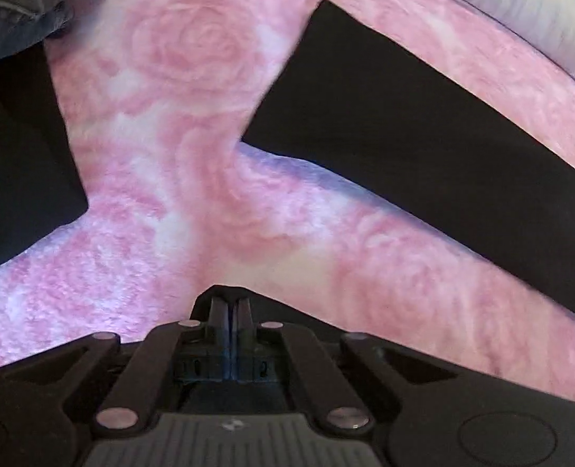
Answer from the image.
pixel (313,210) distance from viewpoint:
25.3 centimeters.
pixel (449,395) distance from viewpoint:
6.9 centimeters.
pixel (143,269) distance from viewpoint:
19.9 centimeters.
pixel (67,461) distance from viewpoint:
4.5 centimeters.
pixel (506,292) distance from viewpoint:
29.6 centimeters.
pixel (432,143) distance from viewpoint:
30.9 centimeters.
